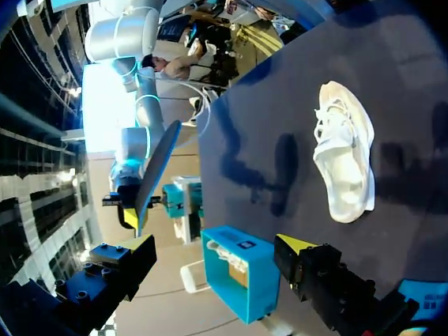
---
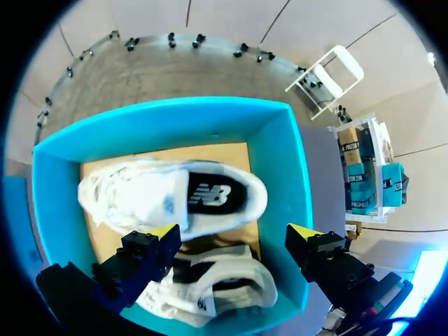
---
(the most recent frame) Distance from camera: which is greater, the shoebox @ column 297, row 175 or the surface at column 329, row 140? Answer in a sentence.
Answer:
Seen from the camera, of the shoebox @ column 297, row 175 and the surface at column 329, row 140 the further one is the surface at column 329, row 140.
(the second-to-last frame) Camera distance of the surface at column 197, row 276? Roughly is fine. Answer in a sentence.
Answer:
The distance between the lens and the surface at column 197, row 276 is 7 ft.
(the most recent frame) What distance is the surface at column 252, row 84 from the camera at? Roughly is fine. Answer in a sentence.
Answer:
The camera is separated from the surface at column 252, row 84 by 4 ft.
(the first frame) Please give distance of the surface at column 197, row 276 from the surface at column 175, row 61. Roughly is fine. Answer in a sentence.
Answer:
Going straight from the surface at column 197, row 276 to the surface at column 175, row 61 covers 9 ft.
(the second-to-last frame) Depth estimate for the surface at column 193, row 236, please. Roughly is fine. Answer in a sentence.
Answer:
Looking through the camera, the surface at column 193, row 236 is about 6 ft away.
